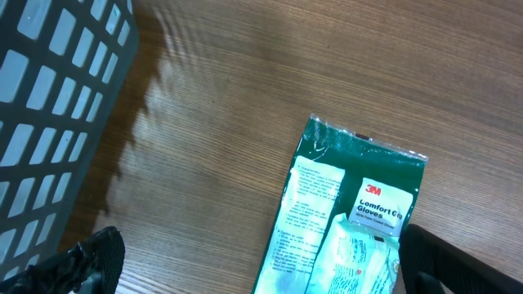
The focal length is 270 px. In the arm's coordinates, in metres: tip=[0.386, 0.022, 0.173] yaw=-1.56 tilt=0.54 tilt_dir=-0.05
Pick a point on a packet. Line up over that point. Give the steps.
Packet: pixel (351, 189)
Spot straight below the gripper: (254, 194)
Gap right in the image ≈ 0.099 m
Gap up in the image ≈ 0.007 m
Image right, in the arm's axes = (cos(yaw), sin(yaw)) = (cos(-1.56), sin(-1.56)) = (0.011, -1.000)
Image up, in the arm's axes = (-sin(yaw), cos(yaw)) = (1.000, 0.011)
Move = gap right · image right + gap up · image up = 0.099 · (0.011, -1.000) + 0.007 · (1.000, 0.011) = (0.008, -0.099) m
New position = tip + move = (0.386, 0.022) + (0.008, -0.099) = (0.394, -0.077) m
Length of the move = √(0.008² + (-0.099)²) = 0.099 m
Lined up before moving (within 0.02 m)? 0.099 ≥ 0.02, so no
